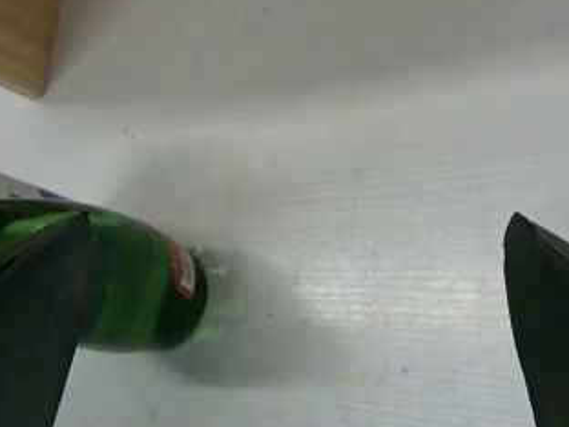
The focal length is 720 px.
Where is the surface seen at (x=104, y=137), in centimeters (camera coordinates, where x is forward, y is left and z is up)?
(48.1, 11.9, 5.1)

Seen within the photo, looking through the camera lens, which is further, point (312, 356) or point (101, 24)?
point (101, 24)

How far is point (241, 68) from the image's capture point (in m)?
0.432

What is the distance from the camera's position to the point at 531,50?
33.6 cm

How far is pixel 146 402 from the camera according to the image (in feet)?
1.326

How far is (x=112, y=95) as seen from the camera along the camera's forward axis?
0.488 m

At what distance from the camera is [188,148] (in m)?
0.438

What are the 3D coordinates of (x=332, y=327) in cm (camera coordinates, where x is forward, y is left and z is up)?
(35.5, -2.4, -5.5)

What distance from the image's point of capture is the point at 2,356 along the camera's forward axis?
0.115 metres

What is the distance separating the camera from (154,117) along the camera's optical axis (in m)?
0.461

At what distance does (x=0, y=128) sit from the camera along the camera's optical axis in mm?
544

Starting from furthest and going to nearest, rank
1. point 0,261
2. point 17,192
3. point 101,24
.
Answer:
point 101,24
point 17,192
point 0,261

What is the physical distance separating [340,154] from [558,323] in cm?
26.9

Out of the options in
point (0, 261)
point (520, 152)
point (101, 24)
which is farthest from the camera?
point (101, 24)

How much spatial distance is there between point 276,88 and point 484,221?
0.494ft

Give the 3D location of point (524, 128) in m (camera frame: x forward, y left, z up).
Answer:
(0.329, -0.112, 0.040)

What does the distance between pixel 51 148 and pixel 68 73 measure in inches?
2.29

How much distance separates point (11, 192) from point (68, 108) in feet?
0.514

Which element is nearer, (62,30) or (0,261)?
(0,261)

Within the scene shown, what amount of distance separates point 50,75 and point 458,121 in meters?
0.322

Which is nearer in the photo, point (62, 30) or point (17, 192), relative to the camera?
point (17, 192)

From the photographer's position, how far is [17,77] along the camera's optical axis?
511 mm

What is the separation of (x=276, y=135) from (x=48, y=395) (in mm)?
285
